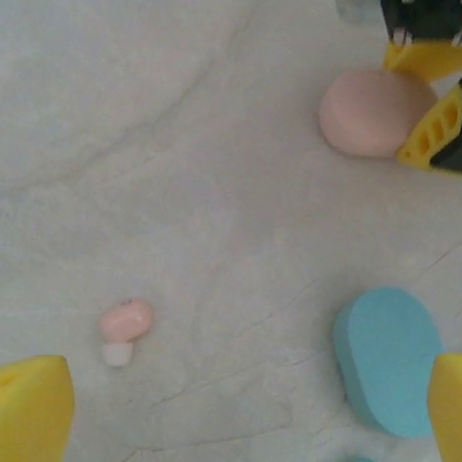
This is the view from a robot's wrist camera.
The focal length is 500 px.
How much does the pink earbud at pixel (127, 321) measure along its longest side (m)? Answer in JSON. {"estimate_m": 0.025}
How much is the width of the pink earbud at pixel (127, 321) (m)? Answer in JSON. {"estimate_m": 0.016}
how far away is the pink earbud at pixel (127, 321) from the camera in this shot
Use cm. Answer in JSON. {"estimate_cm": 19.5}
